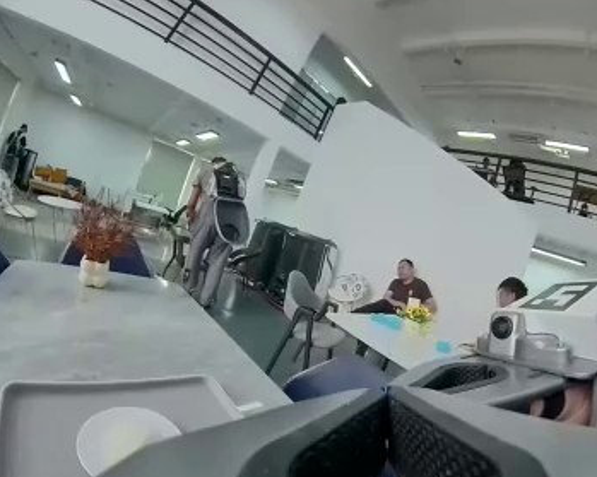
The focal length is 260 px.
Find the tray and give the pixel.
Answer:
[36,407]

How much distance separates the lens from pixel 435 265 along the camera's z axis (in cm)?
270.9

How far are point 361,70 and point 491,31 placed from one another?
2.785 meters

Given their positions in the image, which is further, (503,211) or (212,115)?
(212,115)

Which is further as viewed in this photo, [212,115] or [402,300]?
[212,115]

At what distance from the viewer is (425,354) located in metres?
1.021

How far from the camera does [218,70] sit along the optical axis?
3.714 m

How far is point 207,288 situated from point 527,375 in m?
2.840

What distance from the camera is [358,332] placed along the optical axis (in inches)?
46.07

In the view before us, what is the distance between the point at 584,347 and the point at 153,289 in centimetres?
112.3

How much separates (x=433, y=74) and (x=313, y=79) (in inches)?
116.96

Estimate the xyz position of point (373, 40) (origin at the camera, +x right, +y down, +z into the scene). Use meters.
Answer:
(1.329, -4.344, 4.750)

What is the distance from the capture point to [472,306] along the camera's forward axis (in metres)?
2.291

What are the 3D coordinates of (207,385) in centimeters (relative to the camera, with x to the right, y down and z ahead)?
(-20.1, 29.4, 50.2)

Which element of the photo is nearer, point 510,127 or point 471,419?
point 471,419

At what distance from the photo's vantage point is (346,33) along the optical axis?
4477 millimetres

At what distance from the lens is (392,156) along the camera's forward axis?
11.678ft

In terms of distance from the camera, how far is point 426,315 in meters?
1.331
